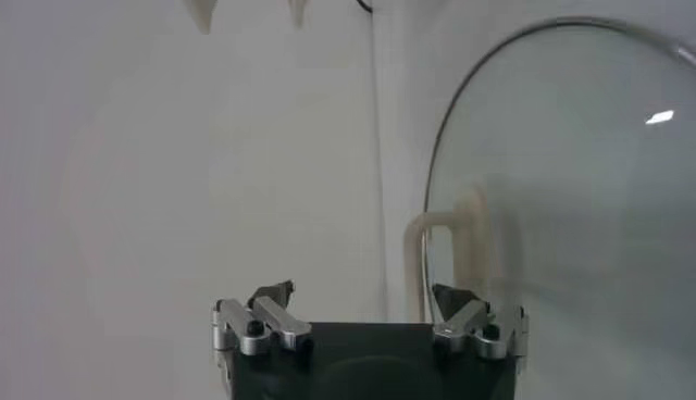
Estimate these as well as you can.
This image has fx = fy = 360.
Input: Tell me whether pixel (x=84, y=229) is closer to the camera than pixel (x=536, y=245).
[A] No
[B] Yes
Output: A
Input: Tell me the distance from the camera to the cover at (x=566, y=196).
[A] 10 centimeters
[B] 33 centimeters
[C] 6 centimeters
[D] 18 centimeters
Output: D
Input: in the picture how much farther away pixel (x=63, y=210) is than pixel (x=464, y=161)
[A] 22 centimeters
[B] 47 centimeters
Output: A
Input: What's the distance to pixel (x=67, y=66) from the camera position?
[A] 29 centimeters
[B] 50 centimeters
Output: B
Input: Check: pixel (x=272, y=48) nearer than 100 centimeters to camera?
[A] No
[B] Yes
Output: B
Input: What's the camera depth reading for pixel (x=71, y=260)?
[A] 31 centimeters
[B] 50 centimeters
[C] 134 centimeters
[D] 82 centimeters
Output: B
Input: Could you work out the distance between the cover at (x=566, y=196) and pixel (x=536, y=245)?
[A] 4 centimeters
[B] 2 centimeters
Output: A
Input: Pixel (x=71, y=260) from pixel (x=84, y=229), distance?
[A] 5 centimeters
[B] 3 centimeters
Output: A
